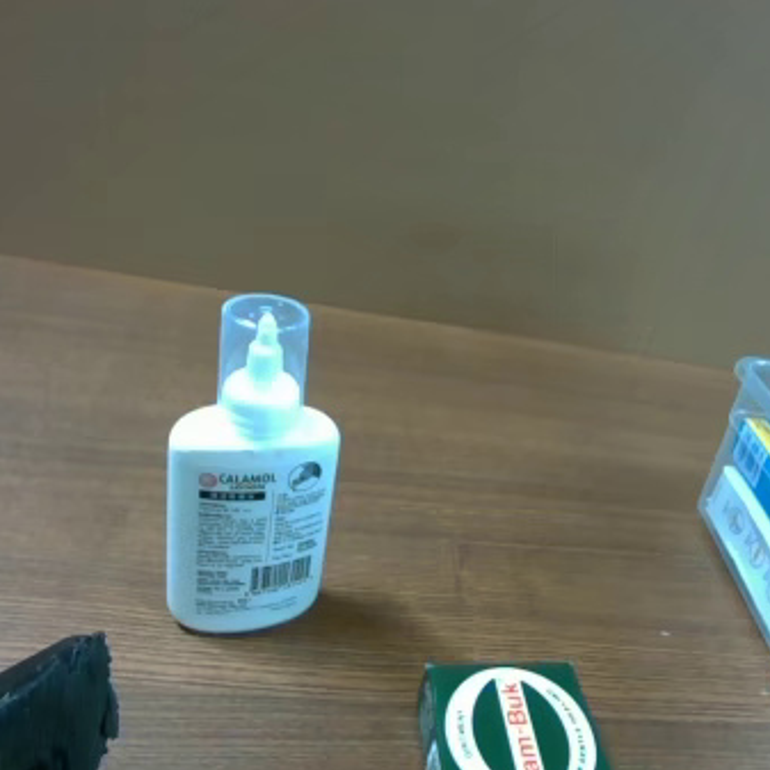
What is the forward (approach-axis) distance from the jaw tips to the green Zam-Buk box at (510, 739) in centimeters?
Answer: 11.4 centimetres.
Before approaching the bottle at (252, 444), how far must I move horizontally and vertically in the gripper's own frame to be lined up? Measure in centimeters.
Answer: Left 7.8 centimetres; down 5.4 centimetres.
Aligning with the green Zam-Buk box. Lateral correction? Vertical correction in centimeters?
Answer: Right 1.4 centimetres; down 14.8 centimetres.
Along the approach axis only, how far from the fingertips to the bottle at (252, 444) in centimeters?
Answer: 15.9 centimetres.
